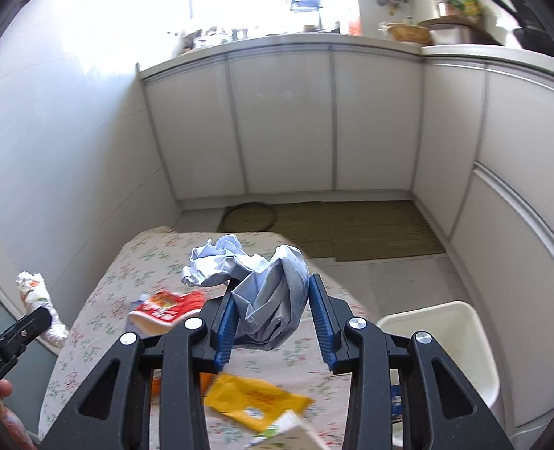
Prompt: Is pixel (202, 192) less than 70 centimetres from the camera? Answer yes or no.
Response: no

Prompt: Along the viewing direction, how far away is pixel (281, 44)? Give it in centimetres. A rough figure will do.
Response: 63

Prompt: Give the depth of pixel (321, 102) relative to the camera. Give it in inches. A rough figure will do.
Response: 30

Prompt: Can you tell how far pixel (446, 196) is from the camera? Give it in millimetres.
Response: 660

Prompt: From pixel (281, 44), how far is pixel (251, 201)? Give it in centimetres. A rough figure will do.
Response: 73

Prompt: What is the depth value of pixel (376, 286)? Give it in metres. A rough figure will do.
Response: 0.66

